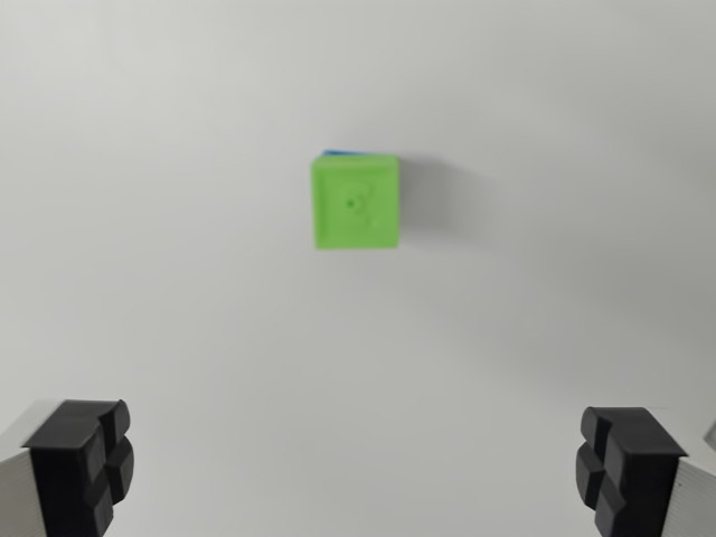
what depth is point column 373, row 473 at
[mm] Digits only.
526

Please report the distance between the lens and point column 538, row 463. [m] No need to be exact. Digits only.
0.52

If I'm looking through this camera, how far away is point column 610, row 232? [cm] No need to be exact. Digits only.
47

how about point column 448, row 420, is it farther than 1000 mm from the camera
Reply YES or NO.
NO

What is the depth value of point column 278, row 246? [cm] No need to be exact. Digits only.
47

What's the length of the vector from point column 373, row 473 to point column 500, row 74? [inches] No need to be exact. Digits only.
14

